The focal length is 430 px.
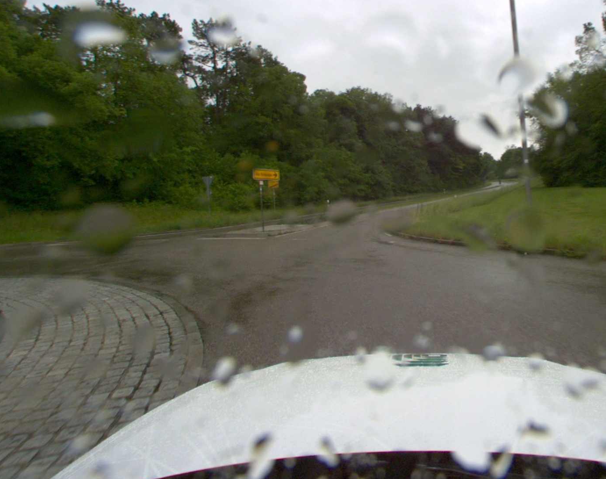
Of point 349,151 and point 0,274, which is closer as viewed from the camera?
point 0,274

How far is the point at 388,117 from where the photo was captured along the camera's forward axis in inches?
2839

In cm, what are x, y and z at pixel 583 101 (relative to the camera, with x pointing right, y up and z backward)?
(3223, 1555, -4193)

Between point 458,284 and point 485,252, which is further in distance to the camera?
point 485,252

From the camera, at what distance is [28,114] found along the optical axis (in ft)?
86.6

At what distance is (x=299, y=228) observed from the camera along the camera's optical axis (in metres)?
20.7

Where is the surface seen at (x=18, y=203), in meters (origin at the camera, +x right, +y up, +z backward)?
(-17.09, 2.49, -31.84)

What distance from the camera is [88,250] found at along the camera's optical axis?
17.8 m

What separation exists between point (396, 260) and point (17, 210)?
28.6 m

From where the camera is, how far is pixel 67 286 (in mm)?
9913

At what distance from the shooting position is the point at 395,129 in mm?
75433

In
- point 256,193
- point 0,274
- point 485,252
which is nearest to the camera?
point 485,252

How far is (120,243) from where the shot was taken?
1969 cm

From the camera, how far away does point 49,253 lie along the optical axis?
17997 mm

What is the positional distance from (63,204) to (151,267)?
948 inches

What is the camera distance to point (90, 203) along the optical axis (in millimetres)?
34537

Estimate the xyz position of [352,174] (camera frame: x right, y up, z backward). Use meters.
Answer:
(6.28, 7.79, -51.34)

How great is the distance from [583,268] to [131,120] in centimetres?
3663

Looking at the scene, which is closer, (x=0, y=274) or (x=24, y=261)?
(x=0, y=274)

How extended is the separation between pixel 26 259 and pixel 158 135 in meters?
19.7

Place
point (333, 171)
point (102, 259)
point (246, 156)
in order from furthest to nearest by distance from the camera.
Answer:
point (333, 171) > point (246, 156) > point (102, 259)

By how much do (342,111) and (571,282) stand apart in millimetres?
65563

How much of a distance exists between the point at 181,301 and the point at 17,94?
62.2 ft
